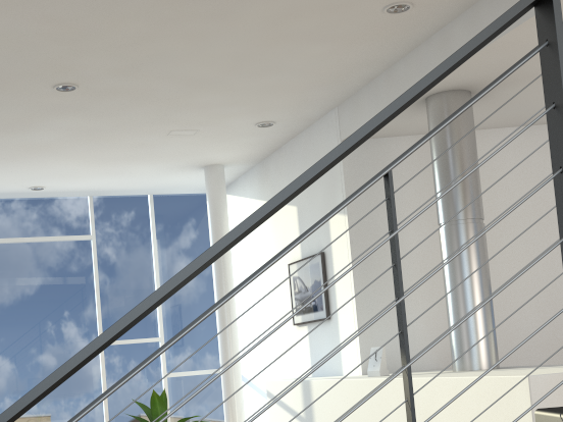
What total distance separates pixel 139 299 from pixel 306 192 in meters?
2.10

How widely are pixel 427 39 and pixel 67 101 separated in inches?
72.4

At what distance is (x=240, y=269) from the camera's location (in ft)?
23.4

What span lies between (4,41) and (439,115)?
6.79 feet

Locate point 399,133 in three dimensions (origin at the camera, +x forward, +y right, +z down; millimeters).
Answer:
(5288, 665, -437)

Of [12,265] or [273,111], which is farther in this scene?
[12,265]

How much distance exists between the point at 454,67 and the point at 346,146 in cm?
15

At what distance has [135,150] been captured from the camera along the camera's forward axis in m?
5.90

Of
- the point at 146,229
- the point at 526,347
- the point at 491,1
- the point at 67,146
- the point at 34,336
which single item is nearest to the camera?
the point at 491,1

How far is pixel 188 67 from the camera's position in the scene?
4.42m

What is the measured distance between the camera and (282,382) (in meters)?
5.44

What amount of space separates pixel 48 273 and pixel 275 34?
3659 mm

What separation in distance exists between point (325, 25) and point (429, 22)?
1.56 ft

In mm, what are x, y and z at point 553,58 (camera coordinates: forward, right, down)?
(969, 276, -153)

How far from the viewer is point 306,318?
5.82 m

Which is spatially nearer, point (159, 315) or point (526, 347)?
point (526, 347)

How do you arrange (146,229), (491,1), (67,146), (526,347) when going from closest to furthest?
(491,1) < (526,347) < (67,146) < (146,229)

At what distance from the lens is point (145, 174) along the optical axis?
21.8 ft

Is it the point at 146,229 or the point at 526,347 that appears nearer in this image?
the point at 526,347

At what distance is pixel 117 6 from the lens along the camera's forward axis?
3618 millimetres

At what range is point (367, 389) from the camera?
435 cm

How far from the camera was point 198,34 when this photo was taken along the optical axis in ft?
13.1

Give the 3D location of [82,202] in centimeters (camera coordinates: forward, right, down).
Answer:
(723, -160, -7)
